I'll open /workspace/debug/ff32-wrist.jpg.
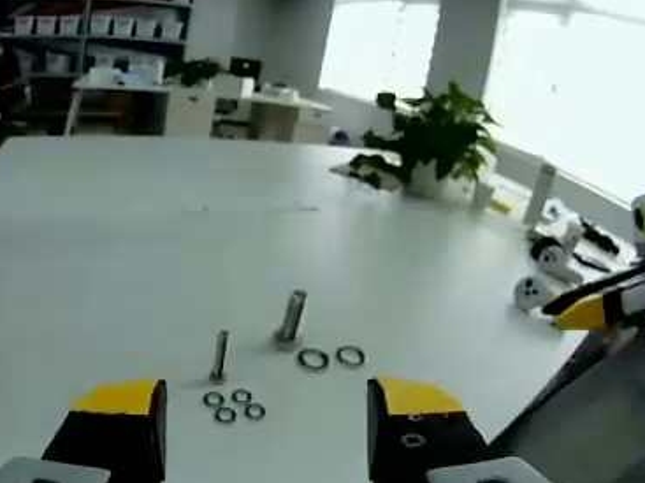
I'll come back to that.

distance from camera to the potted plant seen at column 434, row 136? 100.8 cm
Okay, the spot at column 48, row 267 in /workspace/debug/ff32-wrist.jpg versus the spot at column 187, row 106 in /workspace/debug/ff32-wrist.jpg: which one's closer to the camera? The spot at column 48, row 267 in /workspace/debug/ff32-wrist.jpg
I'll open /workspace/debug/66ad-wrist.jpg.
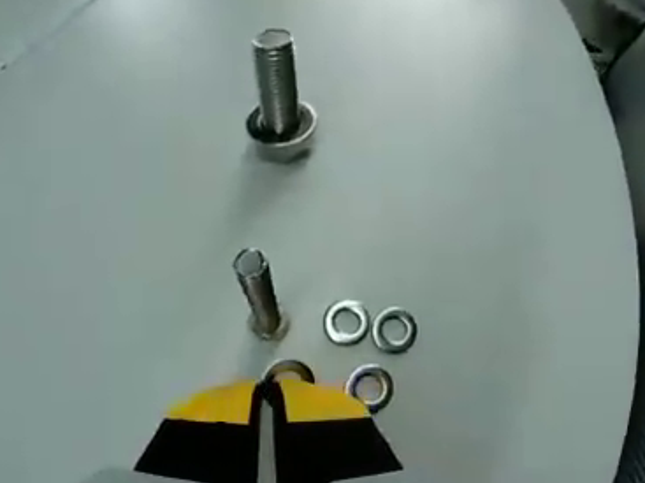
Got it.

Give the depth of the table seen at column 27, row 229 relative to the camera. 16.9 cm
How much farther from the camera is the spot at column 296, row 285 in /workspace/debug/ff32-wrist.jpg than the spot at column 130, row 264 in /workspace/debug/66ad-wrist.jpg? 35.2 cm
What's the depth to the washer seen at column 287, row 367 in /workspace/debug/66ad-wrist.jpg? 14.2 cm
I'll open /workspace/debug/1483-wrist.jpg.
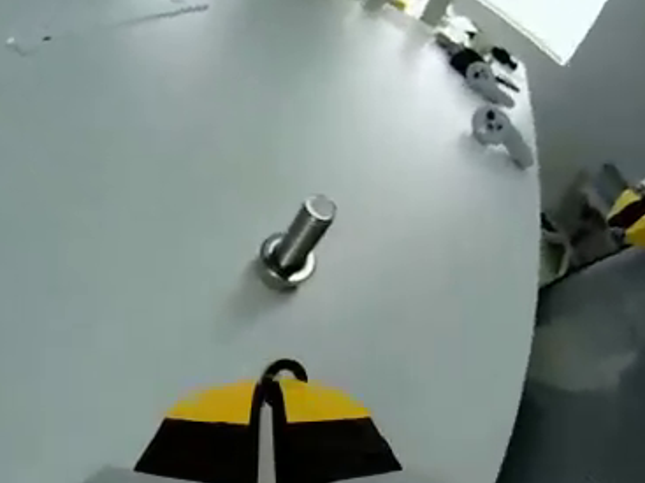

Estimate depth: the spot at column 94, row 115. 25.4 cm
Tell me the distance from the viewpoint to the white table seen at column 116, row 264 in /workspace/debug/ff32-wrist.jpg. 44.2 cm
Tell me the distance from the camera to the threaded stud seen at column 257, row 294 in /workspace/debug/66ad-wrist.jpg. 11.1 cm
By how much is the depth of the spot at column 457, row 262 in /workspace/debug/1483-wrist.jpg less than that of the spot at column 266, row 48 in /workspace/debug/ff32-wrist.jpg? 515.8 cm
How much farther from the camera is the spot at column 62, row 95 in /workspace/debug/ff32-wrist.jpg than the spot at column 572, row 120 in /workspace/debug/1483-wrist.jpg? 224.7 cm
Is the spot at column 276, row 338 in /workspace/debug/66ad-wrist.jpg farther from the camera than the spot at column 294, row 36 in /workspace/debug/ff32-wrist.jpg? No
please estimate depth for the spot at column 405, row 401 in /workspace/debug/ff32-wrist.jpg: 9.7 cm
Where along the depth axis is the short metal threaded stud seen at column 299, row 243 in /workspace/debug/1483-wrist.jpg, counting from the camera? 21.4 cm
